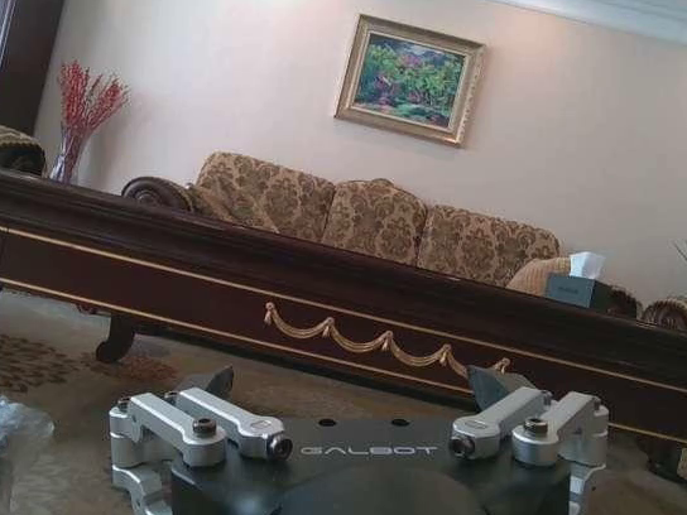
viewer distance to the point at <210, 94>: 3.00 metres
depth of the point at <280, 46>: 3.02 metres
the point at <85, 290> distance from viewpoint: 0.87 metres
the point at <144, 125> depth: 2.98 metres
depth reading for the point at <565, 179>: 3.05 metres
depth at the point at <336, 282>: 0.88 metres
